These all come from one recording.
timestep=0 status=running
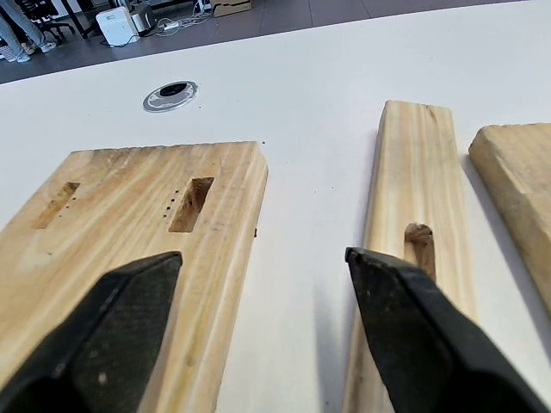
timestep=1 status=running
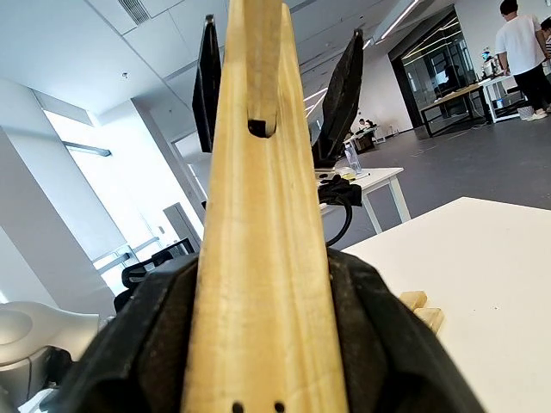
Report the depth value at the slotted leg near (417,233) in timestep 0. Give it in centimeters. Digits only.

12.8

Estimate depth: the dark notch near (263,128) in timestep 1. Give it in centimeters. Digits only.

8.9

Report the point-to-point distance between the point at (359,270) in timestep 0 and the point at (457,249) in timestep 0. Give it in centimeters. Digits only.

5.9

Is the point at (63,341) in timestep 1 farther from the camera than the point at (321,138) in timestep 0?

yes

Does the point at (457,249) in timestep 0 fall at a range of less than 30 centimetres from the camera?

yes

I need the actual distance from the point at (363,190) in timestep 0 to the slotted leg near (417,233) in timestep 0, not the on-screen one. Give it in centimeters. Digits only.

5.0

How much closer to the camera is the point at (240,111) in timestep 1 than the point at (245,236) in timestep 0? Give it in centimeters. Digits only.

3.8

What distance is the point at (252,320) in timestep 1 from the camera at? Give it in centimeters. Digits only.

6.8

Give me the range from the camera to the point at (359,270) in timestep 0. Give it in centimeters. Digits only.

8.8

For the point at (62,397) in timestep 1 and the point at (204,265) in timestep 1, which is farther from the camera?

point at (204,265) in timestep 1

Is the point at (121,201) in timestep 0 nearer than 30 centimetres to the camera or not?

yes

